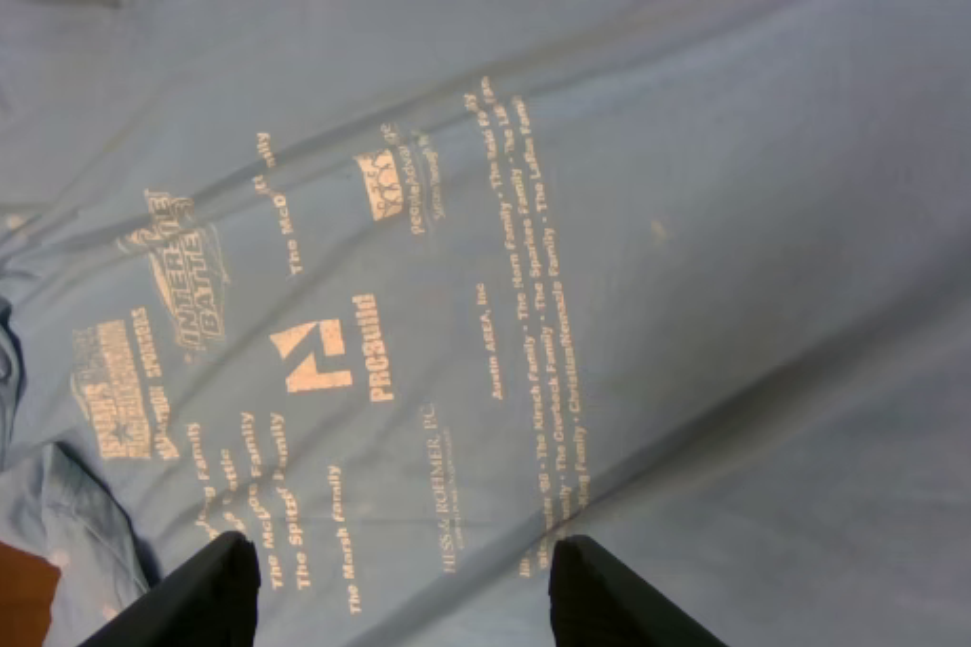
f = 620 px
(1) For this image, determine the depth of the fabric at x=465, y=282.
Solution: 11.6 in
(2) For alignment with the fabric at x=465, y=282, is a rightward move of the end effector required?
Solution: yes
